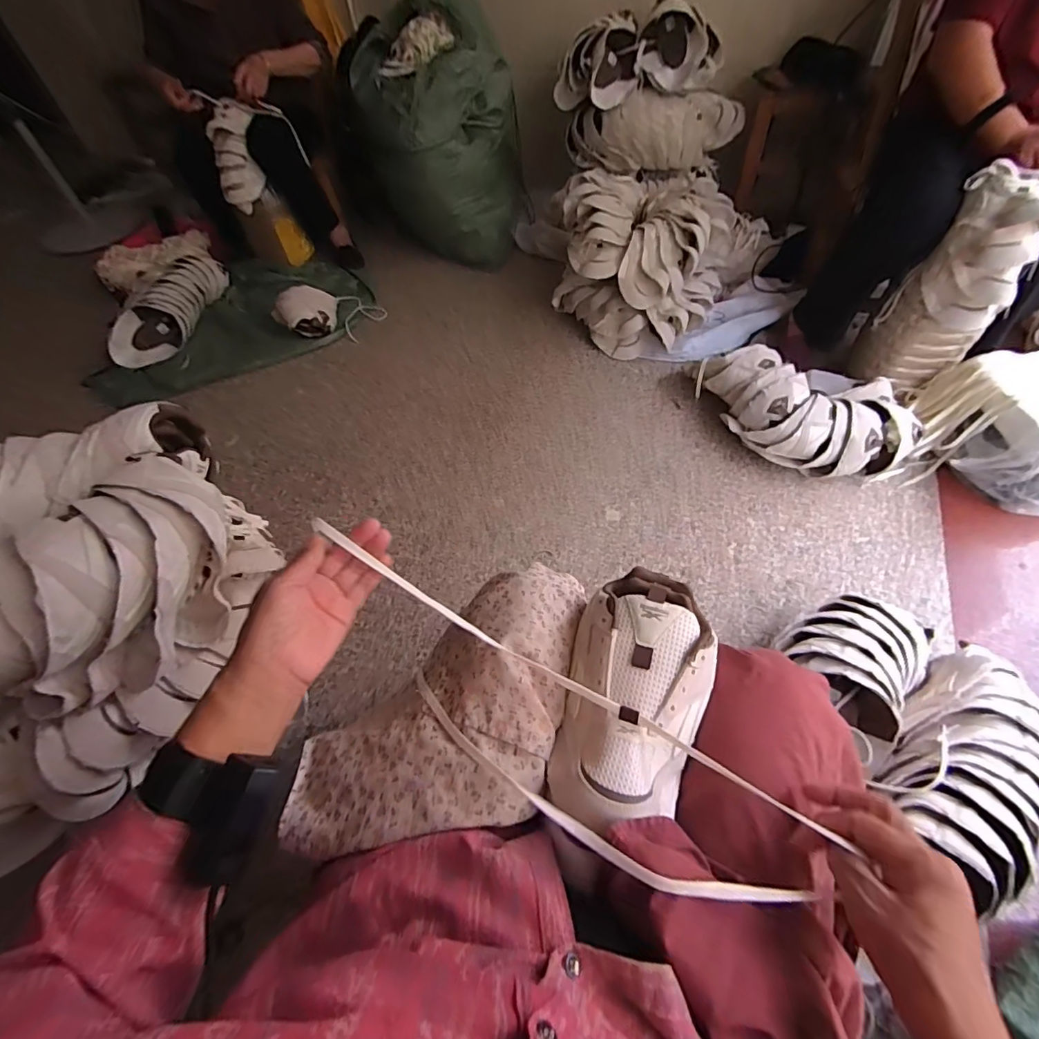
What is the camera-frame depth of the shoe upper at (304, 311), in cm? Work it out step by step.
Edges: (272, 311), (337, 311)
Real size across the line of sight ≈ 19.0 cm
Size in the image = 337 - 272 = 65 px
Focal length ≈ 490 px
Distance from the camera = focal length × real size / size in the image = 490 × 19.0 / 65 = 143.2 cm
